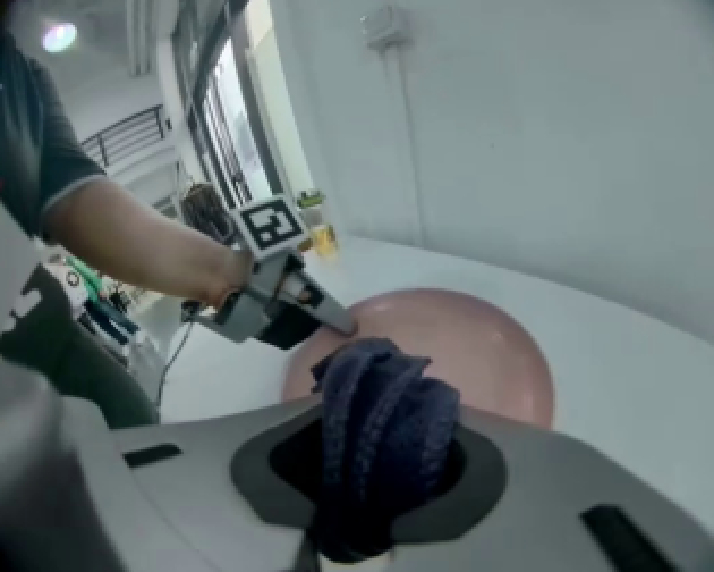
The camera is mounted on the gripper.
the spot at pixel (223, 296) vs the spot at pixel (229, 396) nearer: The spot at pixel (223, 296)
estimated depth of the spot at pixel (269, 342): 244 millimeters
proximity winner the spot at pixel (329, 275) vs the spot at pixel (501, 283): The spot at pixel (501, 283)
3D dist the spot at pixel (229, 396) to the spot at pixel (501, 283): 456 millimeters
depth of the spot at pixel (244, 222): 186 millimeters
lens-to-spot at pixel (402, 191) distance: 470 millimeters
